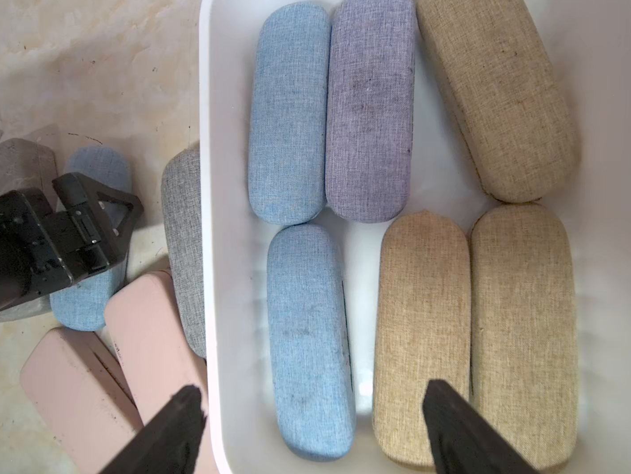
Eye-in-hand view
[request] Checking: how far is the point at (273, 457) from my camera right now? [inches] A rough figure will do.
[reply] about 8 inches
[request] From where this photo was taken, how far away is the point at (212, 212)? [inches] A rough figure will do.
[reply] about 8 inches
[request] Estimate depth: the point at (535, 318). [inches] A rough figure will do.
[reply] about 8 inches
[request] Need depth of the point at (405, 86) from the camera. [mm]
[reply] about 212 millimeters
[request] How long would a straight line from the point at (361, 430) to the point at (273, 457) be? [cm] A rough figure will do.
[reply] about 7 centimeters
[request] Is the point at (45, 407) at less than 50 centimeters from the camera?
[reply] yes
